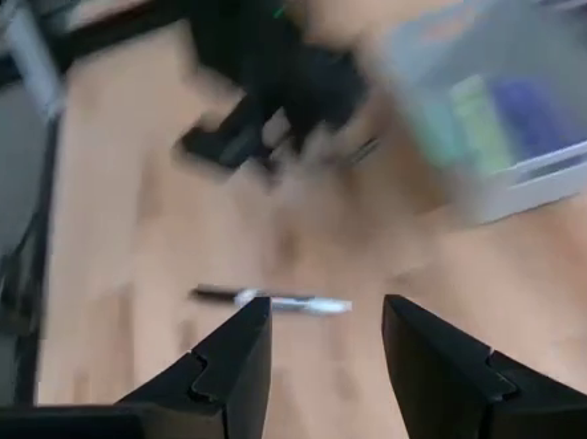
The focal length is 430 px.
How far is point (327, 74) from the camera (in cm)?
30.4
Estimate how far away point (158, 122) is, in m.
0.537
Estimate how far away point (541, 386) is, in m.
0.061
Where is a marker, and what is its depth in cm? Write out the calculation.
Position in the image: (316, 305)
Edges: (193, 290), (348, 310)
Apparent size = √((348 − 193)² + (310 − 290)²) = 156 px
Actual size ≈ 14.4 cm
Distance from the camera = focal length × actual size / apparent size = 430 × 14.4 / 156 = 39.7 cm
